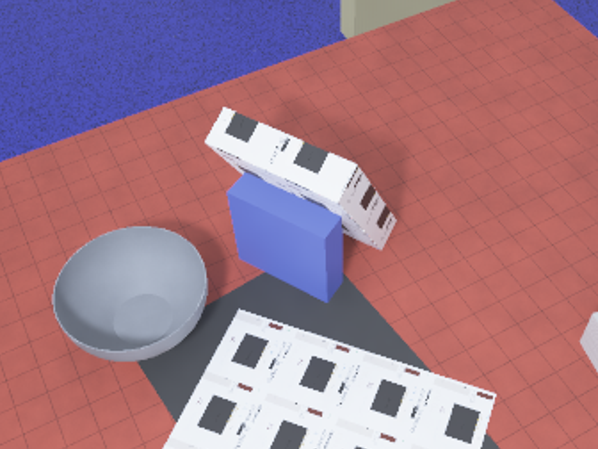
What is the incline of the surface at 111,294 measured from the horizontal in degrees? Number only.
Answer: 34
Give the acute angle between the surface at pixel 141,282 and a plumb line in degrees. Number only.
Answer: 57
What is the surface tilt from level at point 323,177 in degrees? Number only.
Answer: 27
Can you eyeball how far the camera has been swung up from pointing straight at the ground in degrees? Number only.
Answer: 39
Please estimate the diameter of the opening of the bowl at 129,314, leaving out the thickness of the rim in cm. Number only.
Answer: 15.6
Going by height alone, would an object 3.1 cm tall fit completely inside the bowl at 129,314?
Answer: Yes.
